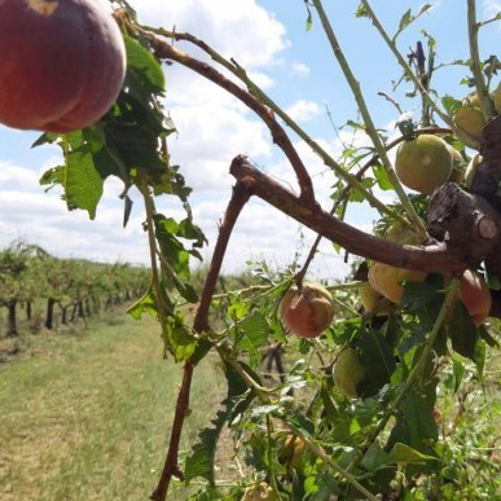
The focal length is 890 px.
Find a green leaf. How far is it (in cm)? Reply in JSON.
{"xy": [212, 433], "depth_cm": 79.5}
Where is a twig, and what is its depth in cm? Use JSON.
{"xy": [249, 104], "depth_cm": 57.9}
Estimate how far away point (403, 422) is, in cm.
82.5
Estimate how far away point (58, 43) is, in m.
0.52
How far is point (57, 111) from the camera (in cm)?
51.6
